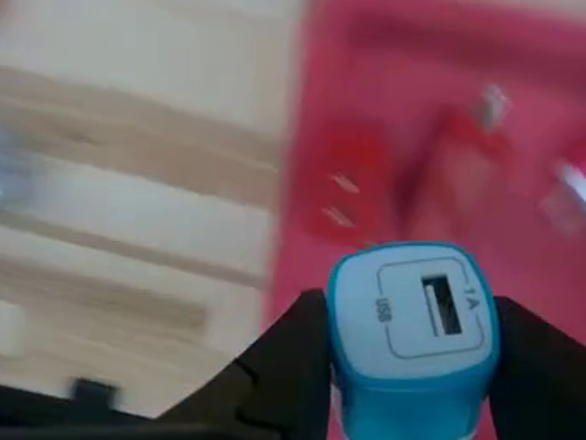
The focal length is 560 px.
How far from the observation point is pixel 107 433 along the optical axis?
3.7 cm

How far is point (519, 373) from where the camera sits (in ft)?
0.263

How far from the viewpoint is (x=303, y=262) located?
11.71 inches

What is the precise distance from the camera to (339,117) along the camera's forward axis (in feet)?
0.898

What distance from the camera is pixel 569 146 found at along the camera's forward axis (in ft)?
0.866

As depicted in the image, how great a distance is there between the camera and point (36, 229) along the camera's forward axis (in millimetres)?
309

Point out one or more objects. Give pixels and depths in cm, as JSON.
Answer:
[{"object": "light blue USB charger", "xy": [411, 344], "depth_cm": 9.0}]

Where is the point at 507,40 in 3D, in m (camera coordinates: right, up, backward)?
(0.101, 0.085, -0.253)

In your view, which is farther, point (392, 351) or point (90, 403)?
point (90, 403)

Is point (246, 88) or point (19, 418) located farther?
point (19, 418)

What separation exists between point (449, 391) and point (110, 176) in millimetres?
244

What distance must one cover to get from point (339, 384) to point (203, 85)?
0.688 ft

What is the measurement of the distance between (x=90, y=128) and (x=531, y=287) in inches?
9.54

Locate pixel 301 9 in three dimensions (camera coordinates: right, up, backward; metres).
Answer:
(0.005, 0.098, -0.260)

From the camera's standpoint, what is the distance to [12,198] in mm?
305

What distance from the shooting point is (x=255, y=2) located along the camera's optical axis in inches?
10.31

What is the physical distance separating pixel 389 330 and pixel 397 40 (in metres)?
0.199

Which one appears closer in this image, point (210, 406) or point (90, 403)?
point (210, 406)
